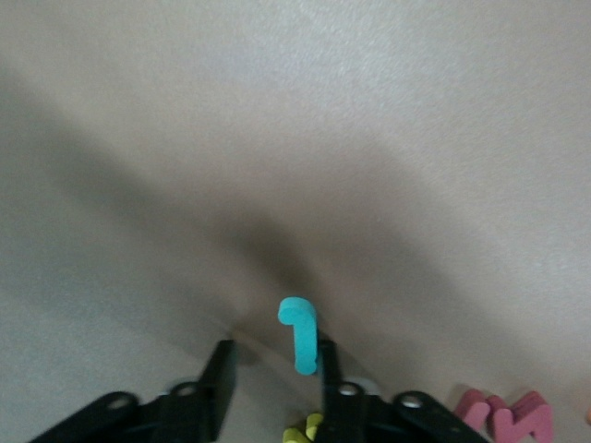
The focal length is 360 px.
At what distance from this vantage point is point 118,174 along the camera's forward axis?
0.139 metres

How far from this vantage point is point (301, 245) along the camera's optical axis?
5.66 inches

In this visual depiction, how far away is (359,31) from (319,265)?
0.087 m

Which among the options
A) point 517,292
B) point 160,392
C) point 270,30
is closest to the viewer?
point 270,30

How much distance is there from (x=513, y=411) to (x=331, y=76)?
0.531 ft

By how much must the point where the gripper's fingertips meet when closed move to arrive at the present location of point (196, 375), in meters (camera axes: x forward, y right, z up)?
(0.000, -0.037, -0.007)

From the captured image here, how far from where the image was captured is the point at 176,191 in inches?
5.50

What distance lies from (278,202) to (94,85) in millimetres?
80

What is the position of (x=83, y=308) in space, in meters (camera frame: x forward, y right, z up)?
(0.156, -0.095, -0.037)

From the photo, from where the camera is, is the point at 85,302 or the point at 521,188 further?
the point at 85,302

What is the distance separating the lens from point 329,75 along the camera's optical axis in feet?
0.411

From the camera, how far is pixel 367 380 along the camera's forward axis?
0.160 metres

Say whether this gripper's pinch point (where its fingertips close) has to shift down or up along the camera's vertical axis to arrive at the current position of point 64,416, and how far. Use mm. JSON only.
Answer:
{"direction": "down", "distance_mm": 32}

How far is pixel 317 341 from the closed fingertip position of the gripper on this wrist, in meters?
0.024

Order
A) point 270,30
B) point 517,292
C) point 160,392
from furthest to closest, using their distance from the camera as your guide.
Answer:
point 160,392, point 517,292, point 270,30

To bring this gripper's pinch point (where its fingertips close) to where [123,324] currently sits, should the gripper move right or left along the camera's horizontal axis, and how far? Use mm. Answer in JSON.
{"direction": "left", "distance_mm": 67}

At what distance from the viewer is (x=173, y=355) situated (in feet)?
0.530

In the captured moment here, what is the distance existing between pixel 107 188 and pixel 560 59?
17.1cm

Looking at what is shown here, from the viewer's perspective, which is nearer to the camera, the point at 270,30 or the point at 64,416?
the point at 270,30

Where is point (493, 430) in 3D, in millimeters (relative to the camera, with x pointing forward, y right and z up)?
(156, 86, -90)

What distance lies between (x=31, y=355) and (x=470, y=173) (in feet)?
0.677

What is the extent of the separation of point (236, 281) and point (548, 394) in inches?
5.76

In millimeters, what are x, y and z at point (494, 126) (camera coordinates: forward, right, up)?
(127, 70, 35)

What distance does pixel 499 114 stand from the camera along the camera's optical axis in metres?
0.126

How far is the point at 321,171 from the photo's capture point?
0.135 metres

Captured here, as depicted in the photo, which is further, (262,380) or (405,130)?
(262,380)

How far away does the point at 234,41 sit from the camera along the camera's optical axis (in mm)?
123
